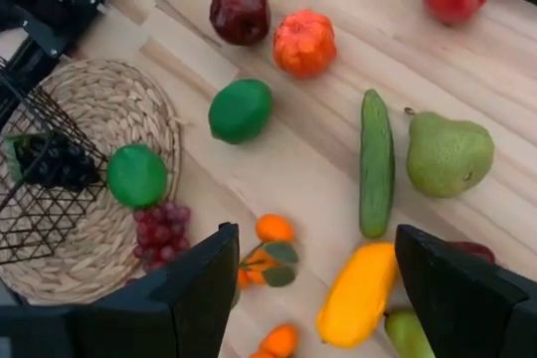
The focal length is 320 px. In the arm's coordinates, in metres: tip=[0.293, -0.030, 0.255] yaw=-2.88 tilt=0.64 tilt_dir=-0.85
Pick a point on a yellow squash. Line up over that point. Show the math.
Yellow squash: at (350, 313)
Spot straight below the gripper: (374, 245)
Error right in the picture: about -0.024 m
Error up in the picture: about -0.064 m
Picture right, in the arm's axes = (cos(yaw), sin(yaw)) = (cos(-2.88), sin(-2.88)) = (-0.966, -0.259)
Picture up, in the arm's axes = (-sin(yaw), cos(yaw)) = (0.259, -0.966)
Move = error right * picture right + error up * picture up = -0.024 * (-0.966, -0.259) + (-0.064) * (0.259, -0.966) = (0.007, 0.068) m
Target = tip + move = (0.293, -0.030) + (0.007, 0.068) = (0.300, 0.038) m
Distance to move = sqrt(0.007^2 + 0.068^2) = 0.068 m
Lined up before the move (within 0.02 m)? 0.068 >= 0.02, so no
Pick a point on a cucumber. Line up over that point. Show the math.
Cucumber: at (377, 164)
Spot straight below the gripper: (374, 245)
Error right in the picture: about 0.007 m
Error up in the picture: about 0.084 m
Picture right, in the arm's axes = (cos(yaw), sin(yaw)) = (cos(-2.88), sin(-2.88)) = (-0.966, -0.259)
Picture up, in the arm's axes = (-sin(yaw), cos(yaw)) = (0.259, -0.966)
Move = error right * picture right + error up * picture up = 0.007 * (-0.966, -0.259) + 0.084 * (0.259, -0.966) = (0.015, -0.083) m
Target = tip + move = (0.293, -0.030) + (0.015, -0.083) = (0.308, -0.113) m
Distance to move = sqrt(0.015^2 + (-0.083)^2) = 0.084 m
Lined up before the move (within 0.02 m)? 0.084 >= 0.02, so no
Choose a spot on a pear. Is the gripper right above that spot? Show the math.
Pear: at (451, 147)
Spot straight below the gripper: (374, 245)
Error right in the picture: about 0.075 m
Error up in the picture: about 0.086 m
Picture right, in the arm's axes = (cos(yaw), sin(yaw)) = (cos(-2.88), sin(-2.88)) = (-0.966, -0.259)
Picture up, in the arm's axes = (-sin(yaw), cos(yaw)) = (0.259, -0.966)
Move = error right * picture right + error up * picture up = 0.075 * (-0.966, -0.259) + 0.086 * (0.259, -0.966) = (-0.050, -0.103) m
Target = tip + move = (0.293, -0.030) + (-0.050, -0.103) = (0.243, -0.133) m
Distance to move = sqrt((-0.050)^2 + (-0.103)^2) = 0.114 m
Lined up (within 0.02 m)? 0.114 >= 0.02, so no
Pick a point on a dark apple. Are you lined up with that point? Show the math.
Dark apple: at (240, 16)
Spot straight below the gripper: (374, 245)
Error right in the picture: about -0.141 m
Error up in the picture: about 0.271 m
Picture right, in the arm's axes = (cos(yaw), sin(yaw)) = (cos(-2.88), sin(-2.88)) = (-0.966, -0.259)
Picture up, in the arm's axes = (-sin(yaw), cos(yaw)) = (0.259, -0.966)
Move = error right * picture right + error up * picture up = -0.141 * (-0.966, -0.259) + 0.271 * (0.259, -0.966) = (0.206, -0.225) m
Target = tip + move = (0.293, -0.030) + (0.206, -0.225) = (0.499, -0.255) m
Distance to move = sqrt(0.206^2 + (-0.225)^2) = 0.305 m
Lined up (within 0.02 m)? 0.305 >= 0.02, so no
